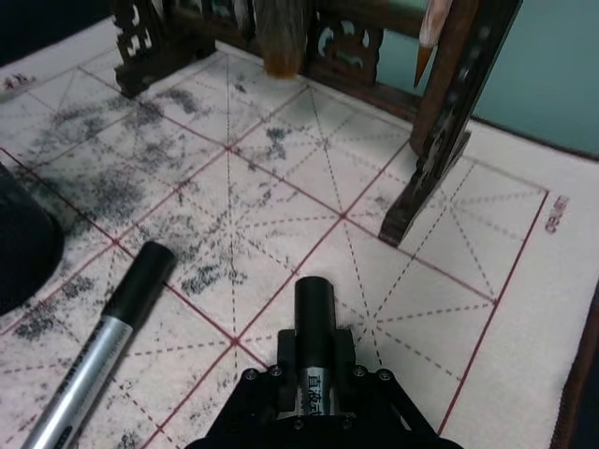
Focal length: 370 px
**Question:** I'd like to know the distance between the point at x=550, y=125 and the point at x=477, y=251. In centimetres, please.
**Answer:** 13.5 cm.

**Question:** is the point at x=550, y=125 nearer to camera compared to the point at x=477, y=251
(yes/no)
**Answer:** No.

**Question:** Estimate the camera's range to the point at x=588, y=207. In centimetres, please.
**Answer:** 23.4 cm.

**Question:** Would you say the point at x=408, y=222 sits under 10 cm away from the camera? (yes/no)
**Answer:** No.

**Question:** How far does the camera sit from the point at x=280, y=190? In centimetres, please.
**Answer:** 24.5 cm.

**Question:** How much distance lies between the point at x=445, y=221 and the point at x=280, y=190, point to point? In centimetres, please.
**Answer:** 10.7 cm.

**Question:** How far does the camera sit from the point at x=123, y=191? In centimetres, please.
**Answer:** 24.6 cm.

